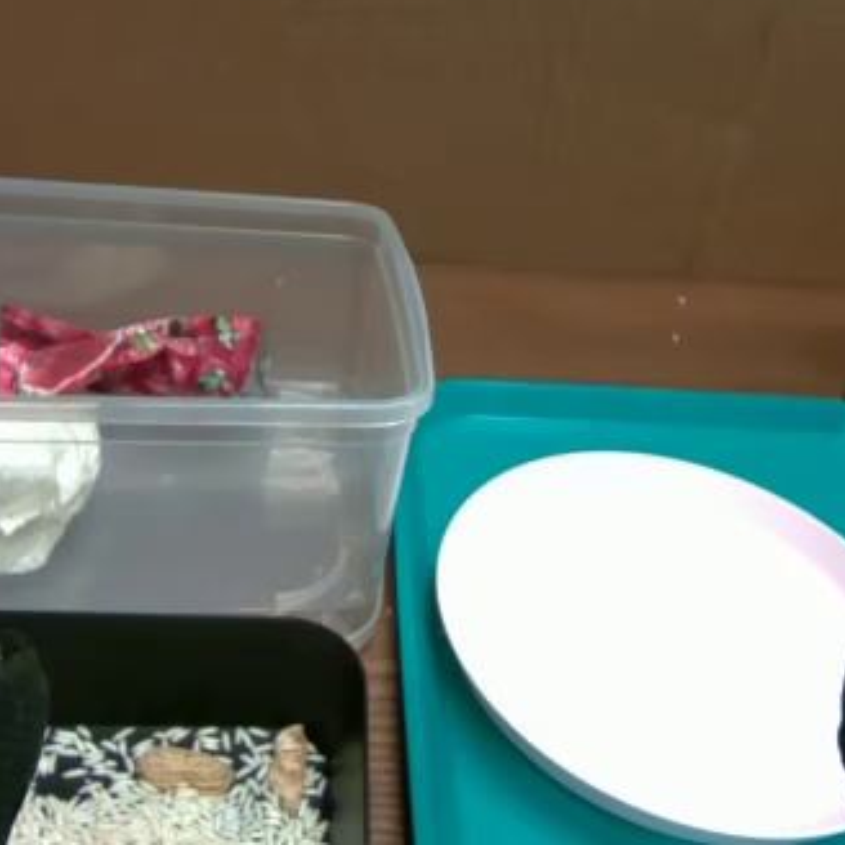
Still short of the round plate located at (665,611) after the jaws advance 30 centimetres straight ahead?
no
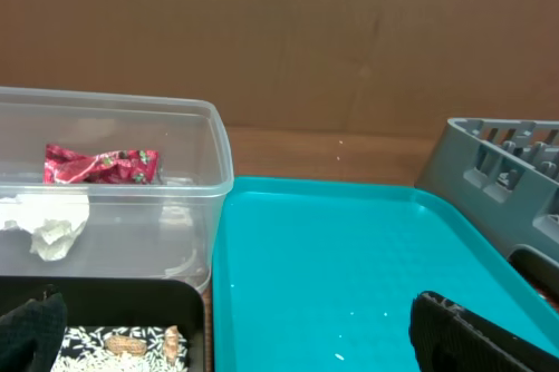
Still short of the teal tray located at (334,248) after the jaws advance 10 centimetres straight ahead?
yes
